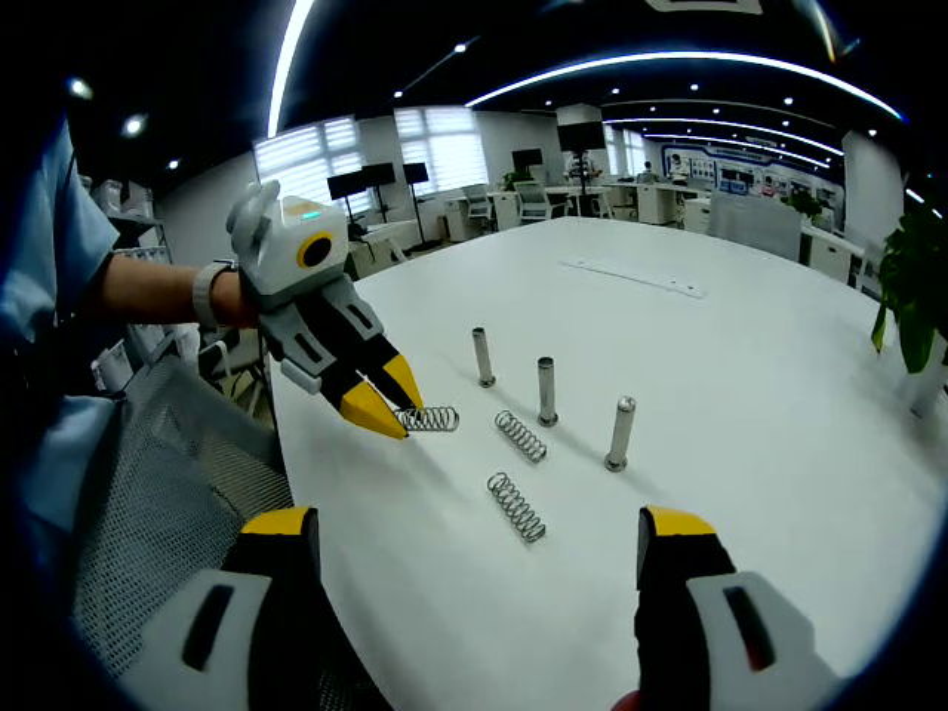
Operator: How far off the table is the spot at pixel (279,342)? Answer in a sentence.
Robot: Its height is 0.127 m.
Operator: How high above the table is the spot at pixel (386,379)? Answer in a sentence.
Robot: It's 0.074 m up.
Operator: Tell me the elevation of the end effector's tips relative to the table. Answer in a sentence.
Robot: I'd estimate 0.071 m.
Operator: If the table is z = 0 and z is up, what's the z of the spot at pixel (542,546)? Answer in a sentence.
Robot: Its height is 0.000 m.
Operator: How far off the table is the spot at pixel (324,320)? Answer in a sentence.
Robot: Its height is 0.118 m.
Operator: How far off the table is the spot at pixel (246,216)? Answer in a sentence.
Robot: Its height is 0.214 m.
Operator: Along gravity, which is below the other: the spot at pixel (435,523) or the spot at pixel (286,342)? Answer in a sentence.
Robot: It's the spot at pixel (435,523).
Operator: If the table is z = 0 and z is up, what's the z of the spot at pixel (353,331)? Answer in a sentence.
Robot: It's 0.107 m up.
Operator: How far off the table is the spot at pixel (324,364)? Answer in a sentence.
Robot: It's 0.103 m up.
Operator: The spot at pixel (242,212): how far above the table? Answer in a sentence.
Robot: It's 0.218 m up.
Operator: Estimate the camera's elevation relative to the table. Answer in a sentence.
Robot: The camera is at 0.191 m.
